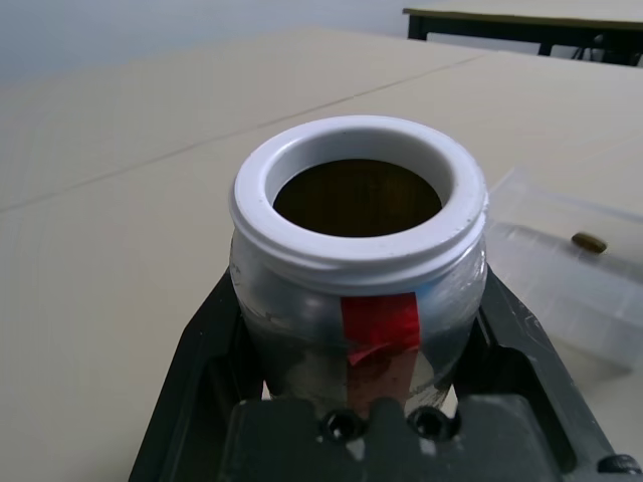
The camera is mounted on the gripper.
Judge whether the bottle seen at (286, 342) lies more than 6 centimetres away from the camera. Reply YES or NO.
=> YES
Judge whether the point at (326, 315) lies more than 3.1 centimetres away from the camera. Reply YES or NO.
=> YES
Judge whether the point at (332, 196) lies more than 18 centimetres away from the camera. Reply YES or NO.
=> NO
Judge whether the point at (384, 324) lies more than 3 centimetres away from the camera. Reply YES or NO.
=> YES
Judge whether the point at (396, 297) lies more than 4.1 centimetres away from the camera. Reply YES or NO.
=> YES
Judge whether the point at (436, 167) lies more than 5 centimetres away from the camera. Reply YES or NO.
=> YES
